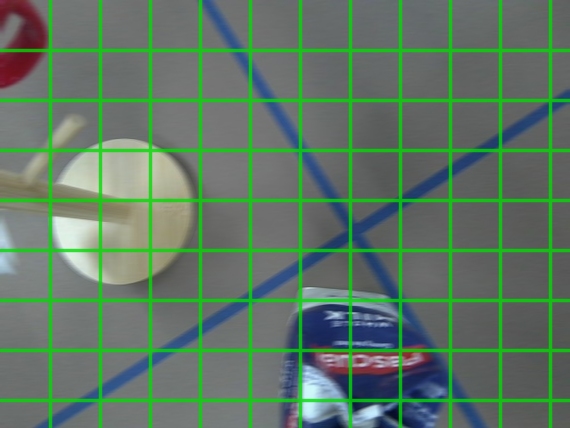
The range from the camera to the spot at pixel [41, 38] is 14.1 cm.
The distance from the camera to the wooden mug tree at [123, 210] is 35.0 cm.
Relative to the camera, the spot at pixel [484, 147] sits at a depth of 35.8 cm.
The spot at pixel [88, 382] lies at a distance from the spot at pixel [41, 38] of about 32.6 cm.
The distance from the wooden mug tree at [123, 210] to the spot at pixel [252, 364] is 17.3 cm.
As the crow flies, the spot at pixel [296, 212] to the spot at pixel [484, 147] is 17.2 cm.
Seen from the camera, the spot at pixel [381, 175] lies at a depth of 36.3 cm.
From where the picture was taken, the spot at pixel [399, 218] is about 36.0 cm away.
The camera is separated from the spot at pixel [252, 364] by 36.2 cm.
